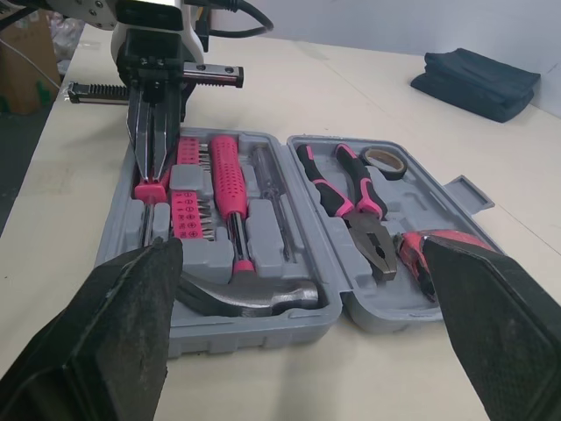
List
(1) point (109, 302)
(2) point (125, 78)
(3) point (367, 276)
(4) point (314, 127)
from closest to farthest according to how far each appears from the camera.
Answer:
(1) point (109, 302)
(3) point (367, 276)
(2) point (125, 78)
(4) point (314, 127)

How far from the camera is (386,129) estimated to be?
16.82 inches

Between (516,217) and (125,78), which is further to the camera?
(516,217)

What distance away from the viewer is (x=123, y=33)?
221 millimetres

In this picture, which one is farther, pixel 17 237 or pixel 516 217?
pixel 516 217

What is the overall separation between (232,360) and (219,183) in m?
0.12

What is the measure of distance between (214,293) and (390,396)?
0.10 m

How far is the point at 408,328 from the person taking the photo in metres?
0.18

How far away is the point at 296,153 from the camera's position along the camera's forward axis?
12.12 inches

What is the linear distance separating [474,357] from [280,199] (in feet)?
0.58

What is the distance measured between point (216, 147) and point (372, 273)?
15.4 centimetres

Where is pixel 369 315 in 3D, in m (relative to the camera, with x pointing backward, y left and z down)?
(-0.177, -0.045, 0.053)

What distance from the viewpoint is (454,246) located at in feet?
0.28

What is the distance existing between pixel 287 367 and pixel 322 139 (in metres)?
0.21

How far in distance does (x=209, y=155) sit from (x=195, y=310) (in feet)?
0.46

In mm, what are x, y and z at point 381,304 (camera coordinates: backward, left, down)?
(-192, -55, 51)

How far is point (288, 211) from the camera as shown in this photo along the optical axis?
232 millimetres

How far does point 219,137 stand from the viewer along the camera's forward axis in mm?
290

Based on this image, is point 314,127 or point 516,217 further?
point 314,127

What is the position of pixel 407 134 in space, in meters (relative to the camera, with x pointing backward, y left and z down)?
(-0.427, -0.155, -0.096)

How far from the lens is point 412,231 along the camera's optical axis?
0.789 ft

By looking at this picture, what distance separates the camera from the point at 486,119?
53.9cm

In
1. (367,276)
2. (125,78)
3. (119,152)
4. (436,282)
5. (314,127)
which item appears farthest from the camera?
(314,127)
